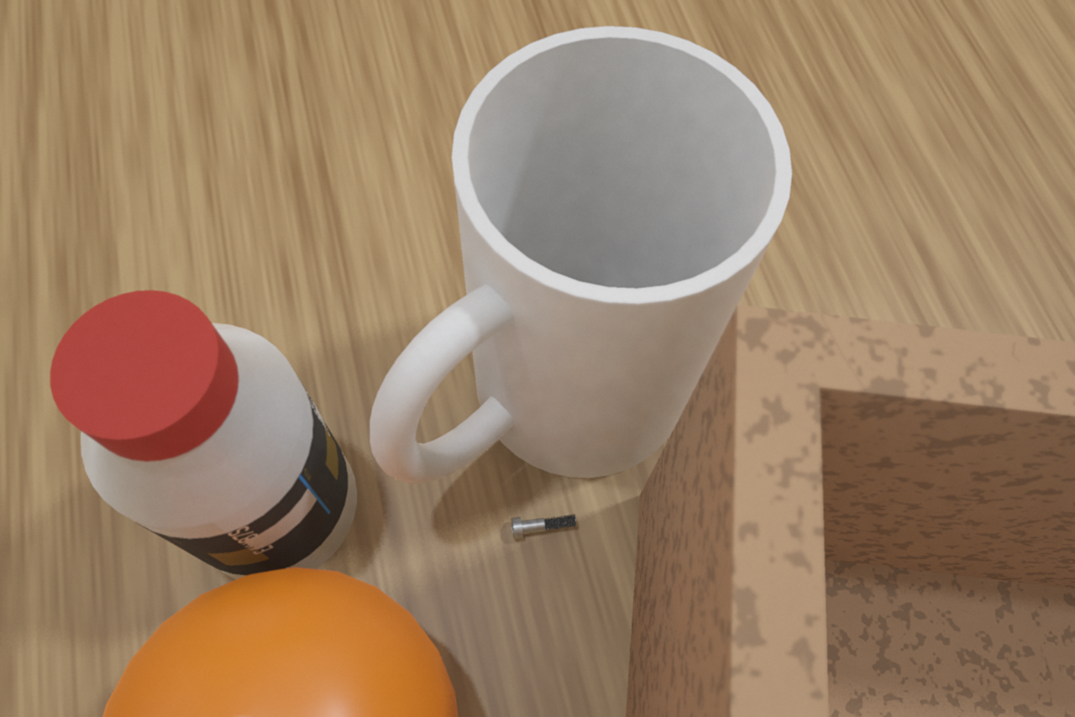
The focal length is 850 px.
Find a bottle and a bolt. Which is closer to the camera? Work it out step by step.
Bottle: at (202, 435), depth ≈ 16.0 cm
Bolt: at (541, 525), depth ≈ 24.1 cm
Comparison: 16.0 < 24.1
Closer: bottle
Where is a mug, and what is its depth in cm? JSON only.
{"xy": [601, 206], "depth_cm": 23.3}
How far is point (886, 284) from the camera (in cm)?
28.2
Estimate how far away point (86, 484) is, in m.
0.247
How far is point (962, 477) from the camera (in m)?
0.166
